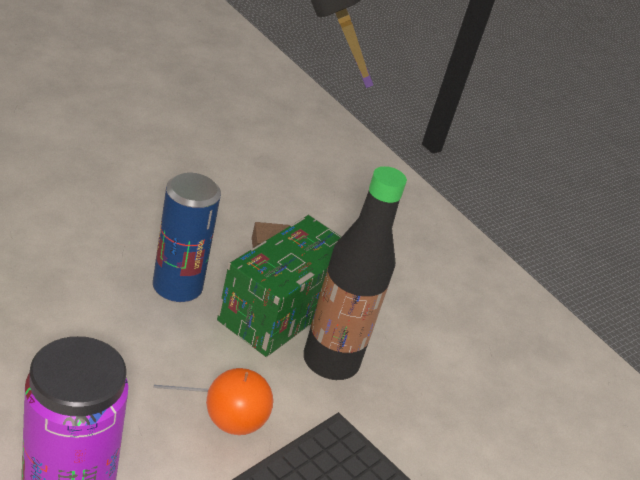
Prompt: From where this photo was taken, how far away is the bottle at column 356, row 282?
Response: 0.879 m

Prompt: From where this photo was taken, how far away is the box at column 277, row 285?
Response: 0.928 m

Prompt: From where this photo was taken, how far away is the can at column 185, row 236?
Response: 0.935 m

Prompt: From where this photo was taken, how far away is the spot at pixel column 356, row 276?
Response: 0.875 m

